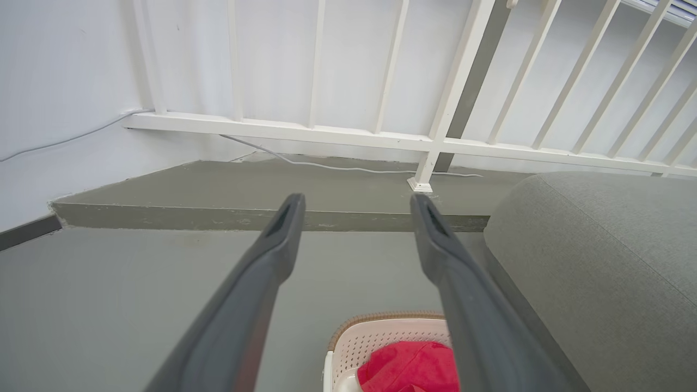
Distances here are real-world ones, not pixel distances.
Prompt: How far off is point x=559, y=253 from point x=559, y=276?
Response: 4.3 centimetres

Prompt: Checking: how far is point x=559, y=253 from my camera right now?
Response: 49.1 centimetres

Prompt: Is point x=416, y=79 out past 100 centimetres from the camera?
Response: Nope

Prompt: What's the depth of point x=559, y=276 in this frame?
Response: 48.3 centimetres

